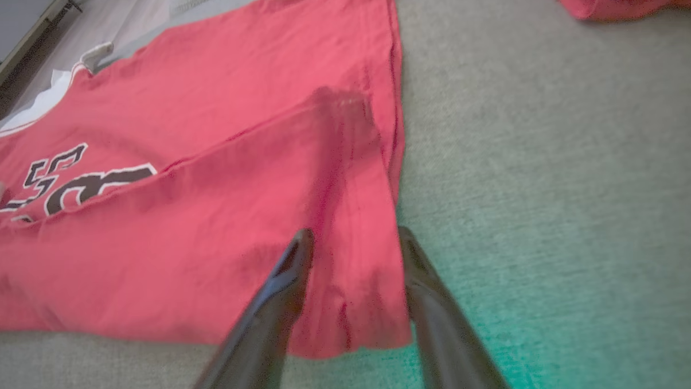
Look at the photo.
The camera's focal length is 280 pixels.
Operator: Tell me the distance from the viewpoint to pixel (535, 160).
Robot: Somewhere near 0.106 m.
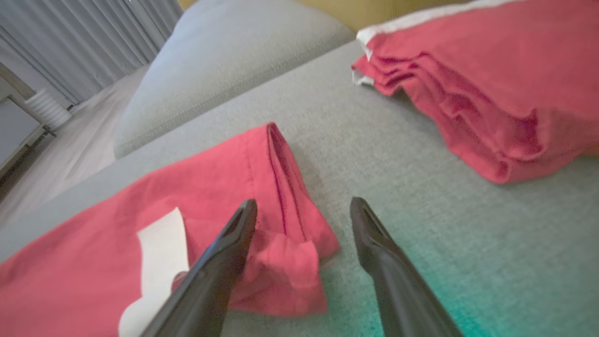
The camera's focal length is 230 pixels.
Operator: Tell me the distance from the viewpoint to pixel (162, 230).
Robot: Somewhere near 0.114 m.
